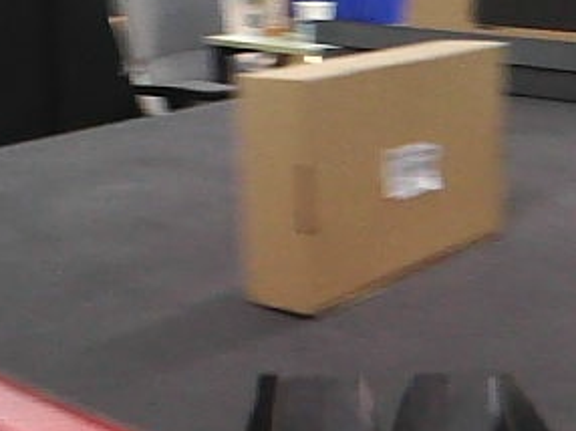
Which one is closer up, the spot at 528,264 or the spot at 184,393?
A. the spot at 528,264
B. the spot at 184,393
B. the spot at 184,393
The spot at 272,111 is how far from the camera?
A. 288 millimetres
B. 562 millimetres
C. 147 millimetres
B. 562 millimetres
What's the distance between the spot at 528,264 and the spot at 41,425?
A. 99 millimetres
B. 353 millimetres
C. 187 millimetres
D. 666 millimetres
B. 353 millimetres
From this vantage point, how far off is the spot at 482,186?
A. 4351 millimetres
B. 1304 millimetres
C. 2382 millimetres
D. 714 millimetres
D. 714 millimetres
Which one's nearer, the spot at 41,425 or the spot at 393,129?
A. the spot at 41,425
B. the spot at 393,129
A. the spot at 41,425
